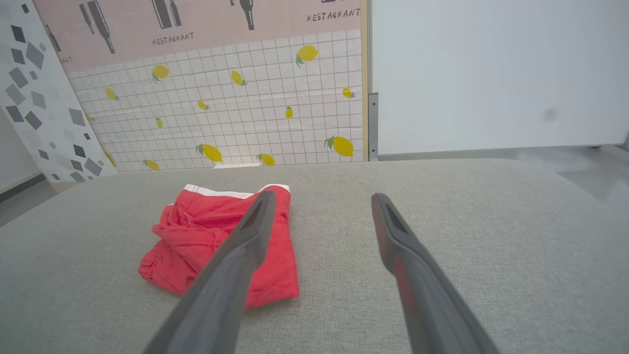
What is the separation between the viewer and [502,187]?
36.7 cm

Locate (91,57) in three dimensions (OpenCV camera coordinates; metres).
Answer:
(-0.900, -0.479, 0.942)

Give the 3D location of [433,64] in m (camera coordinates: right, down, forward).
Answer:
(0.458, -0.430, 0.934)

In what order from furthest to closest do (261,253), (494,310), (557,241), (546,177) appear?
(546,177) → (557,241) → (494,310) → (261,253)

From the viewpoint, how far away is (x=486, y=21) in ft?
2.76

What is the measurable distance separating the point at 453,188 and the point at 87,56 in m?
1.36

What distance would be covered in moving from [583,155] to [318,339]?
1.45 metres

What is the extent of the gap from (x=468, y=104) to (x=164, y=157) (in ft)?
4.45

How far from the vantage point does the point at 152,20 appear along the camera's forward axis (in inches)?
33.52

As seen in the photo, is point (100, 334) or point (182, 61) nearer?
point (100, 334)

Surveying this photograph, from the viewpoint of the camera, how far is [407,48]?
0.92 metres

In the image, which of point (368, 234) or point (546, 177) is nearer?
point (368, 234)

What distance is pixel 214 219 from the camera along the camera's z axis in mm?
288

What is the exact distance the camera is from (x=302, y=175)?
45.9cm

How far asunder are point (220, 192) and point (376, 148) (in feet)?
2.81

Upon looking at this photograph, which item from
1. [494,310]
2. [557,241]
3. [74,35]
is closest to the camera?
[494,310]

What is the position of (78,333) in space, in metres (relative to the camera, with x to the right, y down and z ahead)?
(-0.237, 0.157, 0.230)

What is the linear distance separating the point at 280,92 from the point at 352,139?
0.33 meters

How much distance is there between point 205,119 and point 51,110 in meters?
0.79

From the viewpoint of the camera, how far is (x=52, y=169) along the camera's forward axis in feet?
4.19

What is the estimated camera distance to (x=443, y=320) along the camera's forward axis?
0.06 meters

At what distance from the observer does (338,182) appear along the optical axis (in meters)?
0.42

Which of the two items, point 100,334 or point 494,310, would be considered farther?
point 100,334
